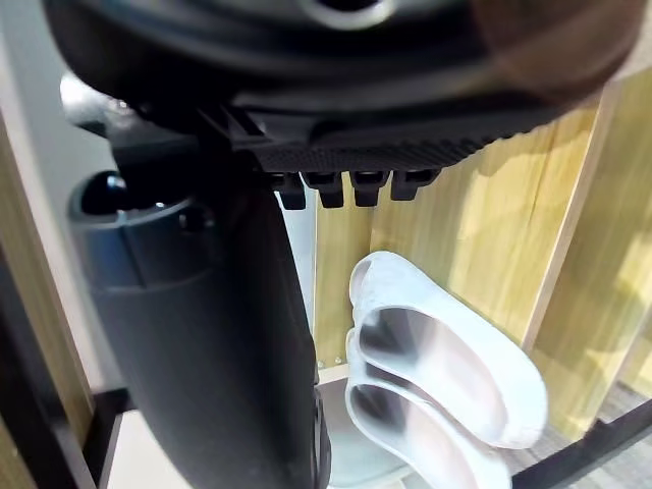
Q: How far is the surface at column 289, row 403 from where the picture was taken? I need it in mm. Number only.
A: 68
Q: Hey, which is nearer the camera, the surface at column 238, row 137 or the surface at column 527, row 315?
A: surface at column 238, row 137
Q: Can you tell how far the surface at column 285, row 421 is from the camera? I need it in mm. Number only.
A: 67
